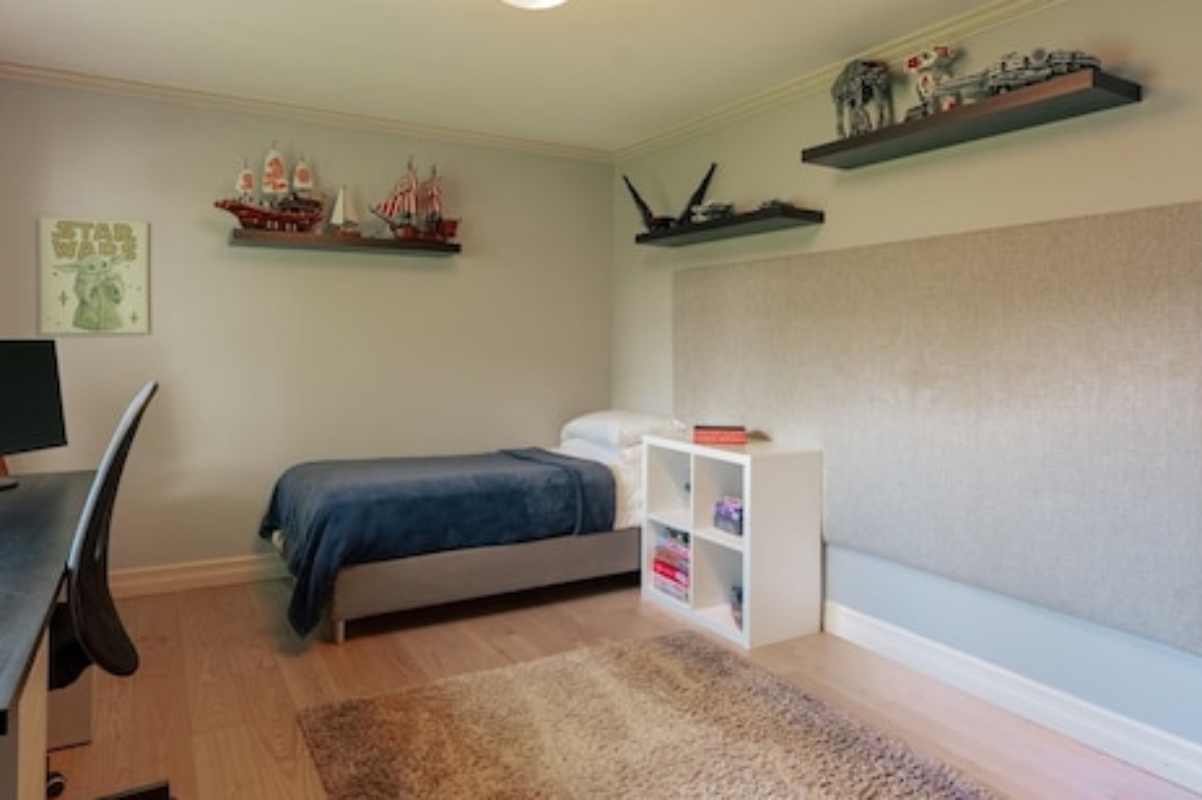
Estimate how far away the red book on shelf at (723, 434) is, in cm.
341.6
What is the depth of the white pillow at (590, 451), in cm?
401.6
